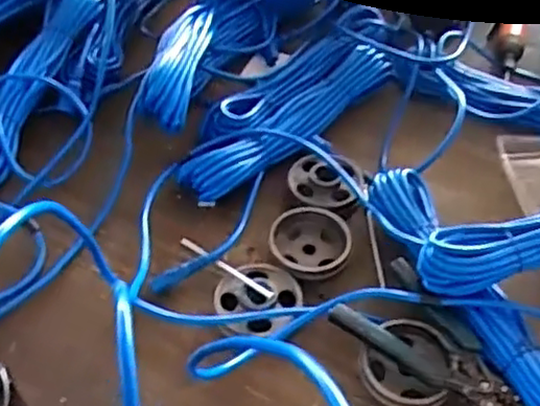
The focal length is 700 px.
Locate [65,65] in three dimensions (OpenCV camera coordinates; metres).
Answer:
(-0.283, -0.190, 0.979)

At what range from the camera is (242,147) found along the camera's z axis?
0.86 meters

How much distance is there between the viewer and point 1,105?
0.89m

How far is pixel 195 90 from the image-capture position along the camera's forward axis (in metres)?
0.98

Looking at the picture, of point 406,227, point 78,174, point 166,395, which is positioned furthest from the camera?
point 78,174

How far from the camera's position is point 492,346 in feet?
2.19

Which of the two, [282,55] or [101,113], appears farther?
[282,55]

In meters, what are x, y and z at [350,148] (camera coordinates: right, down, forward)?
(0.111, -0.076, 0.969)

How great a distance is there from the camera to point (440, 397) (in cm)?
64.2

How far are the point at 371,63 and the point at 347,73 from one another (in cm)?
4.2

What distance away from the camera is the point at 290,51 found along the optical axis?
3.386ft

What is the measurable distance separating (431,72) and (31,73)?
53.5 cm

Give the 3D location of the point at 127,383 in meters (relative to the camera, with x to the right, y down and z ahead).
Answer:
(-0.070, 0.089, 0.350)

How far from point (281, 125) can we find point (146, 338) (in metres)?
0.35

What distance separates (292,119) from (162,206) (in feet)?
0.67

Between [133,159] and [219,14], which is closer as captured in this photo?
[133,159]

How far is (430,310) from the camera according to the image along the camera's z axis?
69.5 cm

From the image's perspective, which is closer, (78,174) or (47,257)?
(47,257)

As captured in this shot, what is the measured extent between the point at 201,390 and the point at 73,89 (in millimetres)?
471

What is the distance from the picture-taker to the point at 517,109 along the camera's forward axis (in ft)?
3.06

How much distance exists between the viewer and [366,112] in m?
1.02

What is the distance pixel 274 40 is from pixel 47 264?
0.48m

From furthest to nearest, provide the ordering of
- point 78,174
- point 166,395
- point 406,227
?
point 78,174, point 406,227, point 166,395
